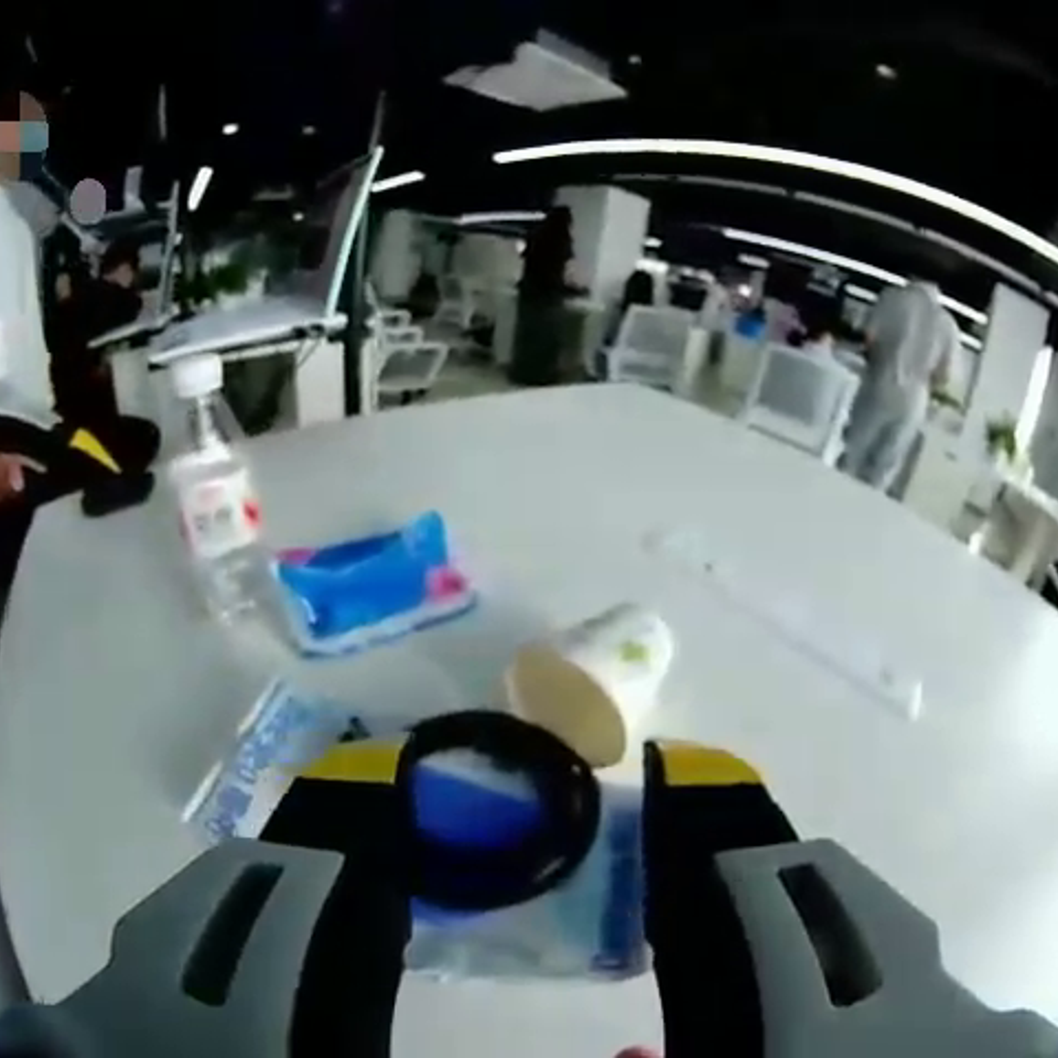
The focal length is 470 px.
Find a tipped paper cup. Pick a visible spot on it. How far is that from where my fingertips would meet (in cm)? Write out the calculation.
Where the fingertips would meet: at (562, 727), depth ≈ 12.8 cm
Tipped paper cup: at (594, 682), depth ≈ 19.9 cm
Ahead = object depth − fingertip depth = 19.9 − 12.8 = 7.1 cm
Right of the fingertips ≈ 2.0 cm
Down from the fingertips ≈ 0.9 cm
Straight-line distance = √(ahead² + right² + down²) = √(7.1² + 2.0² + 0.9²) = 7.4 cm
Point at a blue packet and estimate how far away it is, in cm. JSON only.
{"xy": [521, 915], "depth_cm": 14.7}
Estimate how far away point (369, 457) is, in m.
0.517
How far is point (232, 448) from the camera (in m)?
0.225
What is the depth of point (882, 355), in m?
1.724
